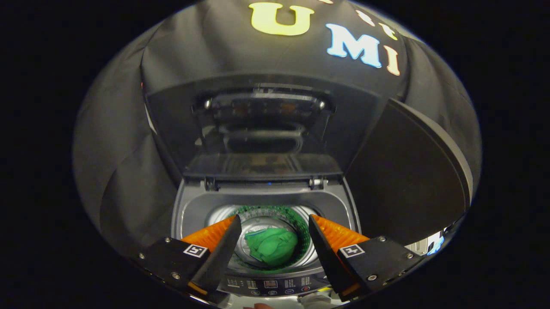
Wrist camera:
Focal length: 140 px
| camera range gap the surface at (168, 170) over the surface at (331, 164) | 27.0 cm |
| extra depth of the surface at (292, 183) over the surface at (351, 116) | 11.4 cm |
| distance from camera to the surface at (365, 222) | 27.7 cm |
